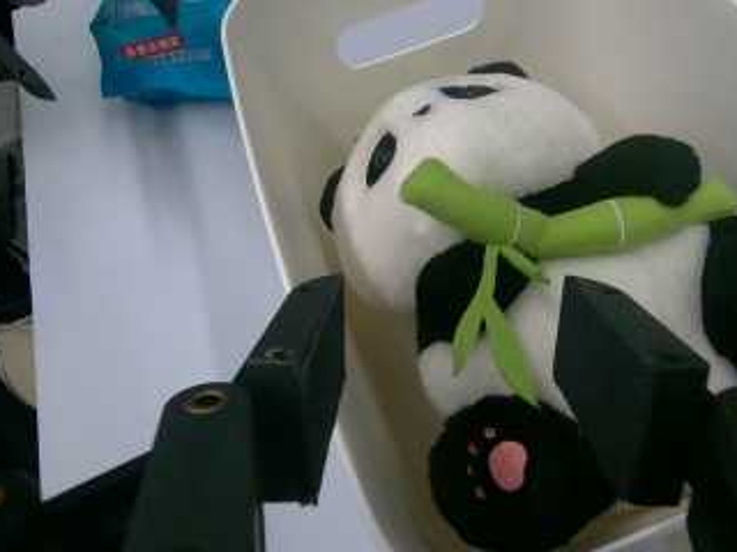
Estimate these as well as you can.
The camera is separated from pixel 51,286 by 36 centimetres.
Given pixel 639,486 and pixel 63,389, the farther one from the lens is pixel 63,389.
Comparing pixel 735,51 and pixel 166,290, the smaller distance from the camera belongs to pixel 735,51.
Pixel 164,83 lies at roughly 38 centimetres from the camera.
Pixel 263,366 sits 7 centimetres from the camera.
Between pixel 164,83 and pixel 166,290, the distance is 16 centimetres.
